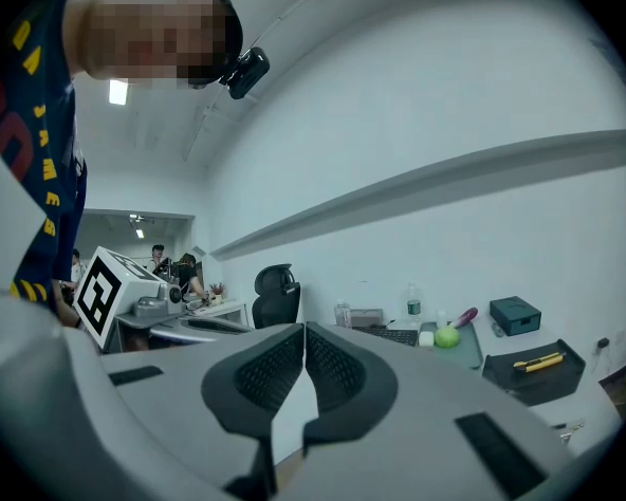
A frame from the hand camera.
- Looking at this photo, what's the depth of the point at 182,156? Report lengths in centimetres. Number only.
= 203
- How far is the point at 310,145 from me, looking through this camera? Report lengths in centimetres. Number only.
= 93
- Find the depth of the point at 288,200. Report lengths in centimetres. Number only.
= 107
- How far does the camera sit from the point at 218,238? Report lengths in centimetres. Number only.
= 193
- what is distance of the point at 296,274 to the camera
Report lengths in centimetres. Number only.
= 125
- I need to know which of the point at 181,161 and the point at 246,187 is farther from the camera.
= point at 181,161
